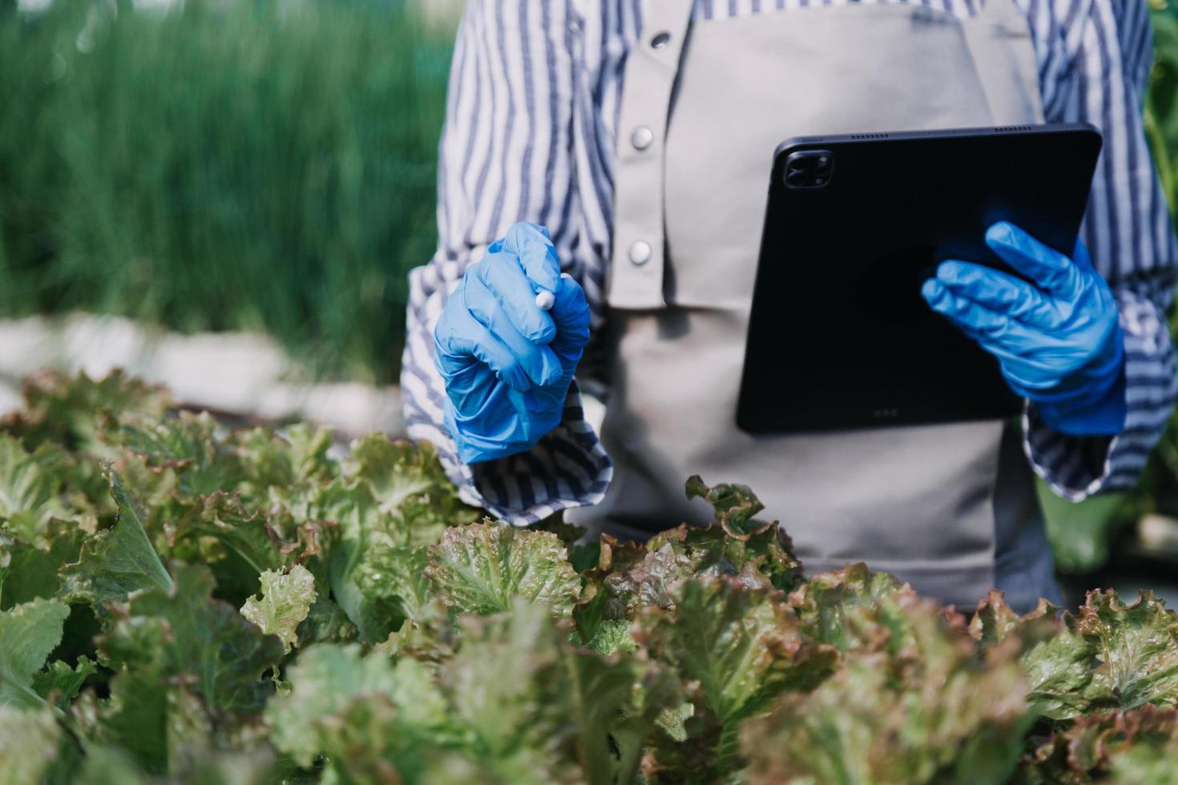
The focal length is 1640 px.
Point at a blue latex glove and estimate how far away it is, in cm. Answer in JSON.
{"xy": [509, 346], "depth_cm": 90.2}
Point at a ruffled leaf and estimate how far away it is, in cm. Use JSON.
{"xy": [501, 569], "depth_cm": 76.5}
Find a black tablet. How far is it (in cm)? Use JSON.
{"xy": [881, 265], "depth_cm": 103.2}
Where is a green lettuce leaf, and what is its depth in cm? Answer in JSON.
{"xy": [358, 714], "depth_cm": 61.5}
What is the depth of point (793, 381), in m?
1.070
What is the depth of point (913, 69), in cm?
104.9
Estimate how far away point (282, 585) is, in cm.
76.6
